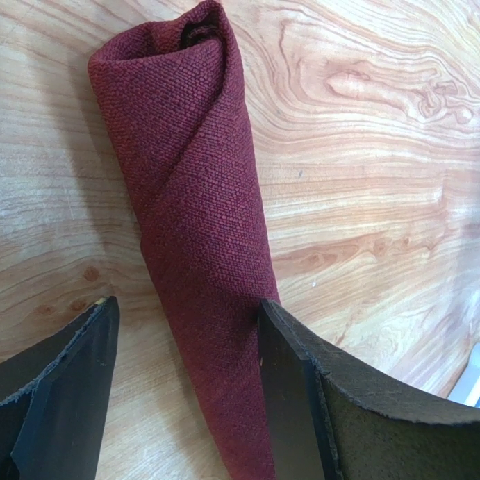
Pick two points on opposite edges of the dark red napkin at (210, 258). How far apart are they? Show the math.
Physical size: about 4.1 cm
Edges: (151, 277), (266, 242)
Size in pixels = sqrt((266 - 151)^2 + (277 - 242)^2) = 120 px
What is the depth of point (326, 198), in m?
0.24
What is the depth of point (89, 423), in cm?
10.9
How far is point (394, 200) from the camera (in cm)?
31.1
